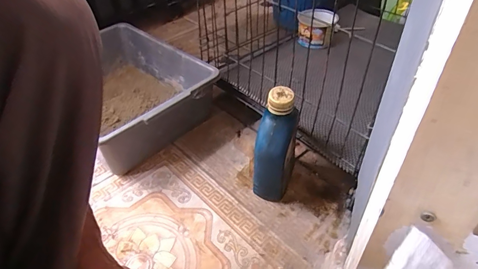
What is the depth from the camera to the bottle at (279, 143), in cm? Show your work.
Edge pixels: (282, 85), (269, 201)
True size across the line of sight ≈ 19.9 cm
Size in the image = √((282 − 269)² + (201 − 85)²) = 117 px
Focal length ≈ 330 px
Distance = focal length × true size ÷ size in the image = 330 × 19.9 ÷ 117 = 56.1 cm
